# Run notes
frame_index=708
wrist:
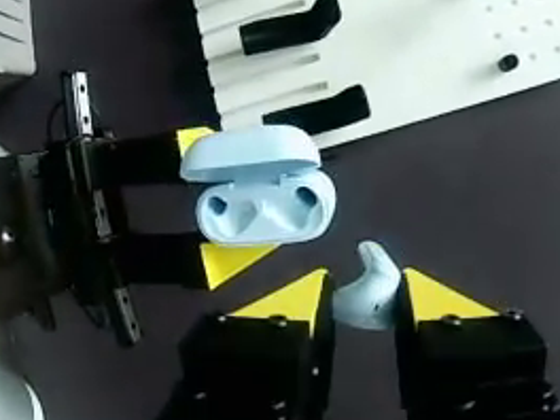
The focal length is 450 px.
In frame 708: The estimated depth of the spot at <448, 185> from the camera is 0.286 m.
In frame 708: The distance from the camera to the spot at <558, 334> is 0.285 m.
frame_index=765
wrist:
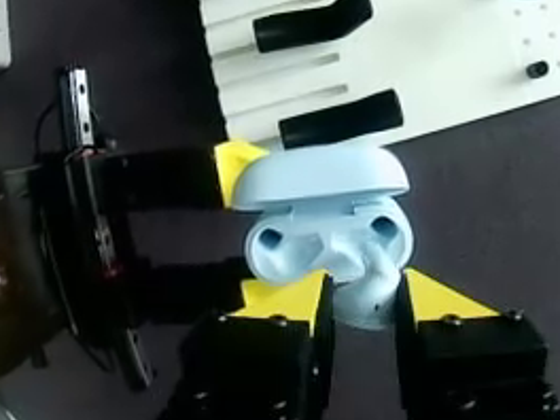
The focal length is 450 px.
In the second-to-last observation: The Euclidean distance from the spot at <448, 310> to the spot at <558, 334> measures 0.269 m.
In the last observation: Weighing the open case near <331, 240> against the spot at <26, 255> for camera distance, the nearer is the open case near <331, 240>.
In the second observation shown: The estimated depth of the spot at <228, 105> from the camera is 0.274 m.
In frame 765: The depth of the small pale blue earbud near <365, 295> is 0.113 m.
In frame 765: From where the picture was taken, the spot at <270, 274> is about 0.121 m away.
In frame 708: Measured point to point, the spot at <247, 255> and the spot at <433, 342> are 0.116 m apart.
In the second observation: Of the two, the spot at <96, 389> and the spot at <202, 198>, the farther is the spot at <96, 389>.
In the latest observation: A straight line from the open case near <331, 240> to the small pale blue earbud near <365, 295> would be 0.017 m long.
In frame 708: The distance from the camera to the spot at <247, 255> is 0.191 m.
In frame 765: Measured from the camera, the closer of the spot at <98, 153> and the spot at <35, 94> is the spot at <98, 153>.
